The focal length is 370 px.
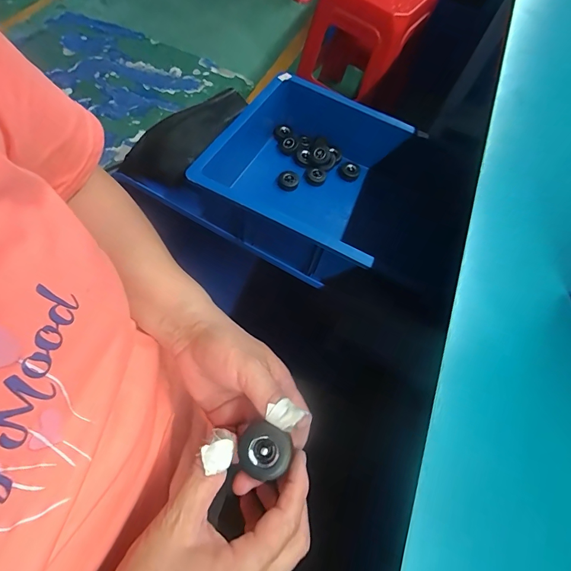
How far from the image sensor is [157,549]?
21.7 cm

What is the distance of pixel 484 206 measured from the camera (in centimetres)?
39.6

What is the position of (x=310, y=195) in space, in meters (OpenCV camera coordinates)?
(0.047, -0.172, 0.686)

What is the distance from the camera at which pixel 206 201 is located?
609 millimetres

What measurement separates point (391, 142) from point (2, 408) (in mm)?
674

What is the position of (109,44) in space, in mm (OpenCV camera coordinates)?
(-889, -1222, 1750)

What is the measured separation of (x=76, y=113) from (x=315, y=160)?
482 millimetres

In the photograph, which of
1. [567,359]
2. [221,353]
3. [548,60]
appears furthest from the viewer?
[548,60]

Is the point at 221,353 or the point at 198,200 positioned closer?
the point at 221,353

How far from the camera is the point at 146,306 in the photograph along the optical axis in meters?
0.303

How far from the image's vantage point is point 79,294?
0.197 meters

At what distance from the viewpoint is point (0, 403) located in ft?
0.520

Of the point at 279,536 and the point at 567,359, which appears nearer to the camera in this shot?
the point at 279,536

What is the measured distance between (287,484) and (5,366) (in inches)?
7.24

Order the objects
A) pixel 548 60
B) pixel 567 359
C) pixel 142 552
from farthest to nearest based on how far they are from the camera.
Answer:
pixel 548 60
pixel 567 359
pixel 142 552

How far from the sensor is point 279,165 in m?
0.699

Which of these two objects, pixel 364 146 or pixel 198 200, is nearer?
pixel 198 200

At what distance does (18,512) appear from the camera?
0.560 feet

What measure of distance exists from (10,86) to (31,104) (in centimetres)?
1.7

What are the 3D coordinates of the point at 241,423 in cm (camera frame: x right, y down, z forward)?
(-3.6, 10.9, 29.8)

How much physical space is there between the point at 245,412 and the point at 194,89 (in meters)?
1.669

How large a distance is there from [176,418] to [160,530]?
11.0 centimetres

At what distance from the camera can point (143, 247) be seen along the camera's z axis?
1.027ft
